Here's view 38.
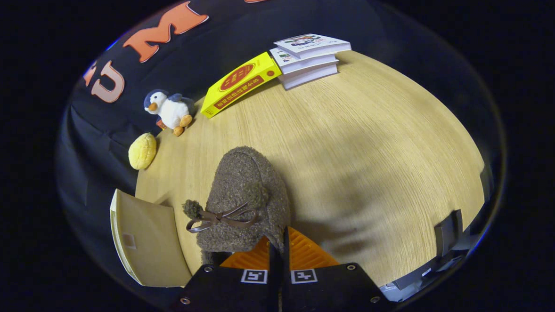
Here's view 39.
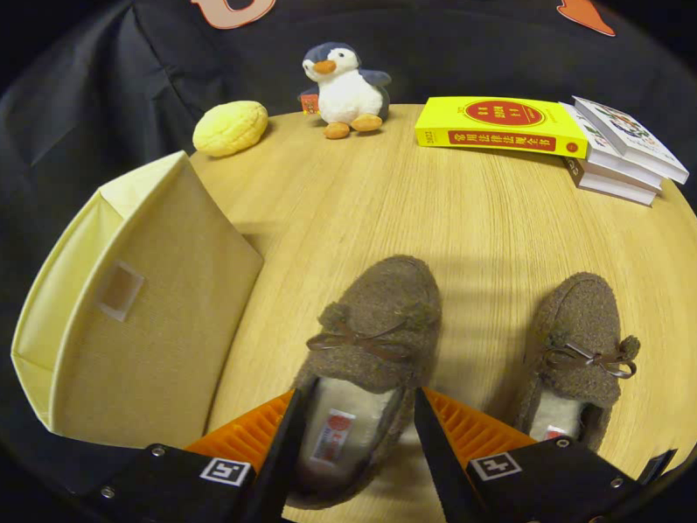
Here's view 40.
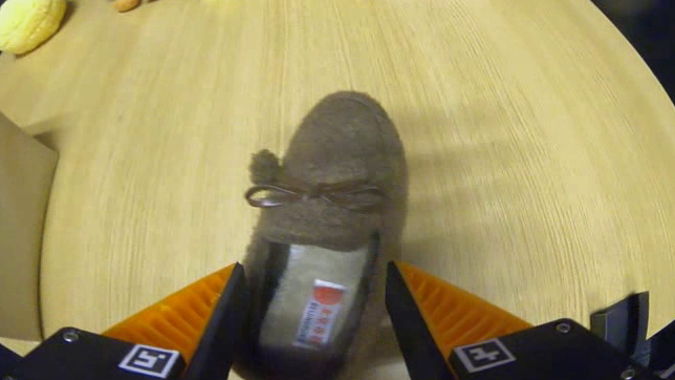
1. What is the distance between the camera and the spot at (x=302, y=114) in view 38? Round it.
30cm
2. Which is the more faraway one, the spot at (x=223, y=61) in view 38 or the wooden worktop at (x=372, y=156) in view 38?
the spot at (x=223, y=61) in view 38
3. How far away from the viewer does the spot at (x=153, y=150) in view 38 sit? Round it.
51cm
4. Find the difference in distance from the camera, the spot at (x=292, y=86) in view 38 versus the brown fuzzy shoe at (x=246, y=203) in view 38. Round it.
22cm
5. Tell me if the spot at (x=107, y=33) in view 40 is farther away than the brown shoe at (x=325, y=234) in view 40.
yes
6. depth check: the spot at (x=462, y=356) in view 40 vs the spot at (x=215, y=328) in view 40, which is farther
the spot at (x=215, y=328) in view 40
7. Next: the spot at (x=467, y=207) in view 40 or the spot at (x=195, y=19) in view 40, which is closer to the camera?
the spot at (x=467, y=207) in view 40
